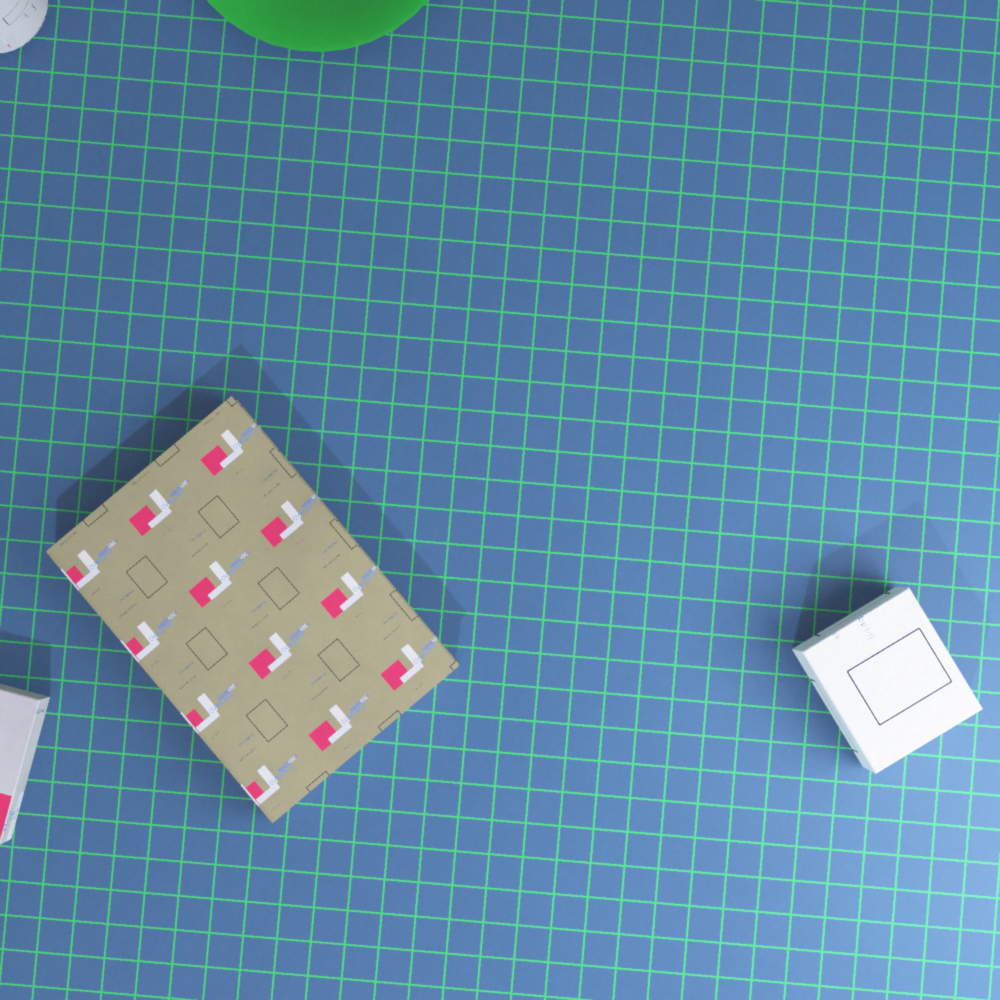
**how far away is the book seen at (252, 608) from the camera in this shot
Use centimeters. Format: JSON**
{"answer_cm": 118.7}

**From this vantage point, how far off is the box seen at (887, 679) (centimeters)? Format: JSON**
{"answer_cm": 116.9}

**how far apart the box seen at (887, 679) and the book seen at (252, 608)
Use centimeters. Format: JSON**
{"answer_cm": 36.6}

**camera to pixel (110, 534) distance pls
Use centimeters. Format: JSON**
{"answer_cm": 118.9}

